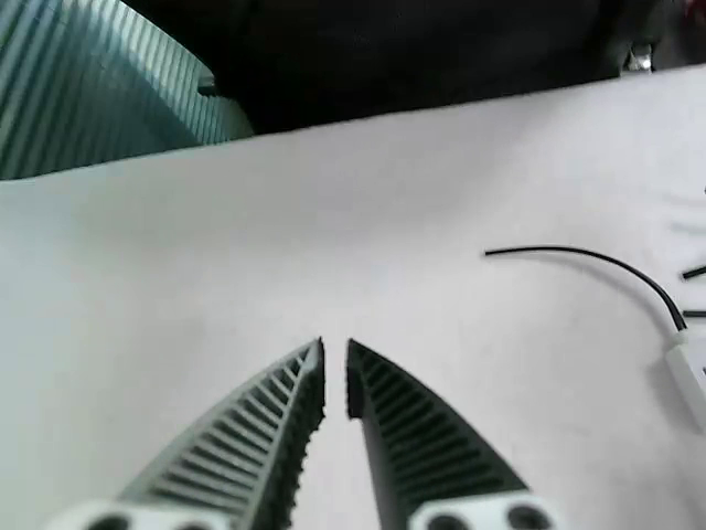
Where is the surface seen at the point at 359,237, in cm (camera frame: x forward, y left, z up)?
(34.1, -0.4, 2.0)

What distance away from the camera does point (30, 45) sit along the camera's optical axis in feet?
2.143

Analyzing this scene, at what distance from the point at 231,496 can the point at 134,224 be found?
0.343 m

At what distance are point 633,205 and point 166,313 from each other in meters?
0.315

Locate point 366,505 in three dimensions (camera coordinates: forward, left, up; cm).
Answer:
(28.0, -0.7, -13.3)

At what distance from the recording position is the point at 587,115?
0.341 m

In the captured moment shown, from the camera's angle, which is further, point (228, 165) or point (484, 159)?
point (228, 165)

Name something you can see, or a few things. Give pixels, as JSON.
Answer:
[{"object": "curved cord", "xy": [609, 260]}]

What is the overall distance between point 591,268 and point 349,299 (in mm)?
150

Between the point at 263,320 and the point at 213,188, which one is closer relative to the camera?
the point at 263,320

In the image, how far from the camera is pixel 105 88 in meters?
0.778

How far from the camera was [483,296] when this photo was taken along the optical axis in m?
0.309

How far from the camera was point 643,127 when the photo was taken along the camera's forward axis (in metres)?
0.329

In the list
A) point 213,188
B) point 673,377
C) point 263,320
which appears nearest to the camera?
point 673,377

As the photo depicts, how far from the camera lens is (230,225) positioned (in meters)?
0.364

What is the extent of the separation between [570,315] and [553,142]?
4.75 inches

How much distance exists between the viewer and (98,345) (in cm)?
34.9

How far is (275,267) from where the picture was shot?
34.5cm
